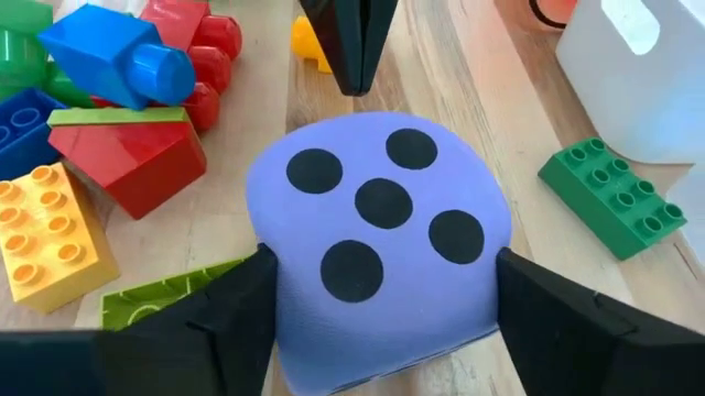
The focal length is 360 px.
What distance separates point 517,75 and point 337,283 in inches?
9.40

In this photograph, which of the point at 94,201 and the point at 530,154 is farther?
the point at 530,154

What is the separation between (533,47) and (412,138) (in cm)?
22.9

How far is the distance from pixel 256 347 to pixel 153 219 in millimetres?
132

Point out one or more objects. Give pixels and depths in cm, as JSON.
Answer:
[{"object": "soft purple dotted die", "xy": [380, 237], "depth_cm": 9.8}]

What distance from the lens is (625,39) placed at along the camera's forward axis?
20.6 centimetres

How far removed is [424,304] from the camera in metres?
0.092

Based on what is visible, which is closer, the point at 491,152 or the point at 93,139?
the point at 93,139

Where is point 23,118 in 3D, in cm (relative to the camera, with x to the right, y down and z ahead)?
(-17.6, -4.3, 19.0)

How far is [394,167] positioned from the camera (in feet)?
0.359

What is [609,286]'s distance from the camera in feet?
0.587

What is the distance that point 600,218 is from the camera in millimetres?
188

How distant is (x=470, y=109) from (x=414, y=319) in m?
0.187

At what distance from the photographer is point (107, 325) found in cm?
13.6

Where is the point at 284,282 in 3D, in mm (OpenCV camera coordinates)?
(-18, 21, 93)

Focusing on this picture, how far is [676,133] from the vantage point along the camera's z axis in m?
0.197

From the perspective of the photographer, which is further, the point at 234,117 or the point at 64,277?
the point at 234,117

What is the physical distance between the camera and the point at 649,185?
0.608 ft
